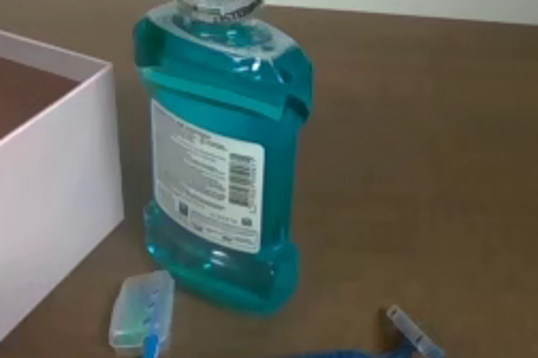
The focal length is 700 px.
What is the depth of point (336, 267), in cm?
34.7
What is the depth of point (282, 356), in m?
0.298
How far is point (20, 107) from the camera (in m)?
0.345
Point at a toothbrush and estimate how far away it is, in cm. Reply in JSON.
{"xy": [144, 307], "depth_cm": 30.1}
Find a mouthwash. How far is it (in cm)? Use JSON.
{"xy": [225, 69], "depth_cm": 25.3}
